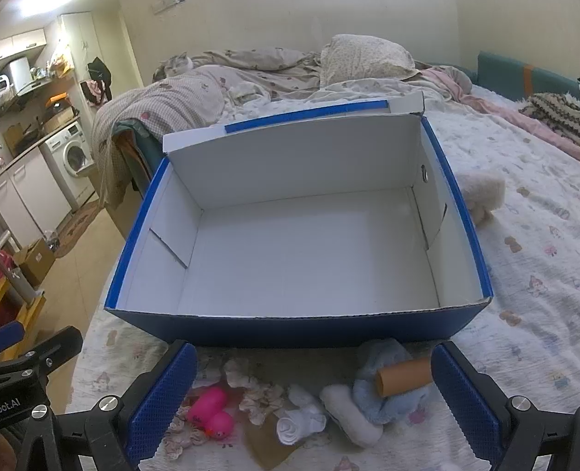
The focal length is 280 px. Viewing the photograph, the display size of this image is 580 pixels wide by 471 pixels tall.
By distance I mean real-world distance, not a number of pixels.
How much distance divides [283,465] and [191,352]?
0.173 metres

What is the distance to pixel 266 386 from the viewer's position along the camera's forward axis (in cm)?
24.0

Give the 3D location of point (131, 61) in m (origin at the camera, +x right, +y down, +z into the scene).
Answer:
(-2.231, -2.439, 2.925)

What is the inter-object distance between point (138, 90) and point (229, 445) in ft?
3.665

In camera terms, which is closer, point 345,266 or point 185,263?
point 345,266

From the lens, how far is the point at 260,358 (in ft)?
0.918

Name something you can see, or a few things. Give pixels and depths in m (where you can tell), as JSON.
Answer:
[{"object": "brown cardboard tube", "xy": [405, 376], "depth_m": 0.179}, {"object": "patterned bedsheet", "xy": [571, 294]}]

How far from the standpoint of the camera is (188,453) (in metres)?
0.201

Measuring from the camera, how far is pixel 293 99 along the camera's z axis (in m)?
1.192

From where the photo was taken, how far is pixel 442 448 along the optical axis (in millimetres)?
162

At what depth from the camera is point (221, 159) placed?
0.365 metres

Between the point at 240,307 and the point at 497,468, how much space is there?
12.50 inches

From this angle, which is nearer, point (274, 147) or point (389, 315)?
point (389, 315)

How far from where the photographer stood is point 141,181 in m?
0.668

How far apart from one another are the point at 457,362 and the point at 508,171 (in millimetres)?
579

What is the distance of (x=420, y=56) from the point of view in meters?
1.406

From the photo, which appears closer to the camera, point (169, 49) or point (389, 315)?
point (389, 315)

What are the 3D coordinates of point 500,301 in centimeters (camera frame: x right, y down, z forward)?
(24.2, 7.2, 25.5)
